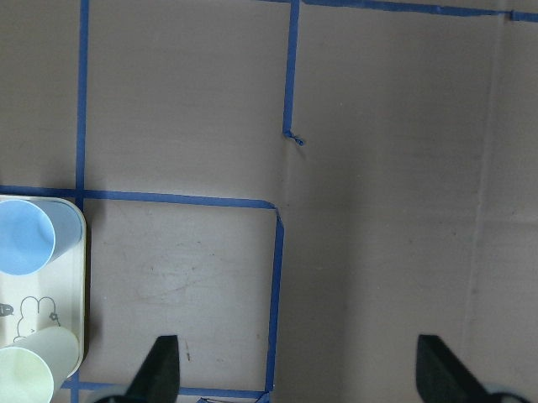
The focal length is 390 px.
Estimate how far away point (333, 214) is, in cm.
47.0
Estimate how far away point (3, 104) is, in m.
0.45
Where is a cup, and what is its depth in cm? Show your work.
Location: (39, 230)
Edge pixels: (41, 200), (41, 268)
Apparent size = 268 - 200 = 68 px
Real size ≈ 7.4 cm
Depth = focal length * real size / apparent size = 390 * 7.4 / 68 = 42.4 cm
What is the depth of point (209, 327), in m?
0.48
